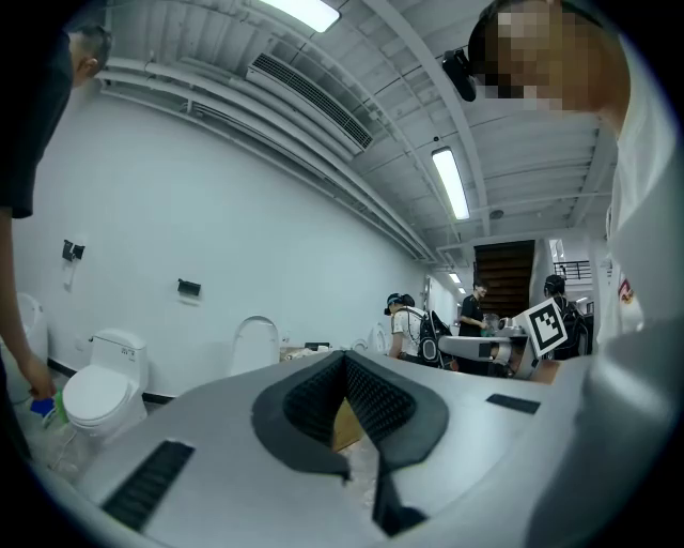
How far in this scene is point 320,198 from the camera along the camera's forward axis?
1813 mm

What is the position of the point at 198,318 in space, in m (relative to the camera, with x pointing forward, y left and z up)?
(1.007, 1.127, -0.358)

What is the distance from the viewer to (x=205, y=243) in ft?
3.501

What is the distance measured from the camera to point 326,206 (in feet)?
6.132

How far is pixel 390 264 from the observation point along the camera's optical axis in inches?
105.55

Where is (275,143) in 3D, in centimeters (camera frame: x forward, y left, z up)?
(128.3, 65.1, 127.8)

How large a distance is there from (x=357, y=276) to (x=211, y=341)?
1.759 m

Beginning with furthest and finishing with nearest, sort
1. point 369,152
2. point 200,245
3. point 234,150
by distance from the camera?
point 369,152 → point 234,150 → point 200,245

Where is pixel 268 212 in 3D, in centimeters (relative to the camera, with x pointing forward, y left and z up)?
(142.0, 69.2, 58.2)

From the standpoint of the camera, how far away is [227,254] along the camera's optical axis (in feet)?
3.876

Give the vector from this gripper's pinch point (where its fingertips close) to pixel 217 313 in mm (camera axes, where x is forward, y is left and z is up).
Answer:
(1000, 1013, -272)

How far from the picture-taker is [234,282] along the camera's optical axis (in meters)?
1.216

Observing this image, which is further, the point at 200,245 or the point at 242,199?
the point at 242,199

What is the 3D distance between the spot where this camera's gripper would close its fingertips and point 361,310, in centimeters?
212.2

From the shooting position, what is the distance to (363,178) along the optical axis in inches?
75.59

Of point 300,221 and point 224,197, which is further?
point 300,221

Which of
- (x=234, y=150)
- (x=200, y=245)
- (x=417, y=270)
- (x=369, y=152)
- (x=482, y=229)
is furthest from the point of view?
(x=417, y=270)

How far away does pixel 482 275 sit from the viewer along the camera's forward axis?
2.622 meters

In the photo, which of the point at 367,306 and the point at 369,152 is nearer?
the point at 369,152

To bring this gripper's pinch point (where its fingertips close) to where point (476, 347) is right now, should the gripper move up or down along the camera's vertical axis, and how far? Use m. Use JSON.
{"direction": "down", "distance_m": 0.042}

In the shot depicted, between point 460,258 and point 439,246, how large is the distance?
0.833m

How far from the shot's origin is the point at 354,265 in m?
2.123

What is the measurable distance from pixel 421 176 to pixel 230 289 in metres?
2.336

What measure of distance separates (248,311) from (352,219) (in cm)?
167.5

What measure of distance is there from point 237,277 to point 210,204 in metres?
0.668

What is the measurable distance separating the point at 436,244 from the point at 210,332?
12.498 ft

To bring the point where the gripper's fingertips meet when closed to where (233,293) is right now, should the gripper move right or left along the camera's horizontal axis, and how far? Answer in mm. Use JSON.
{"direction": "left", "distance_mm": 908}
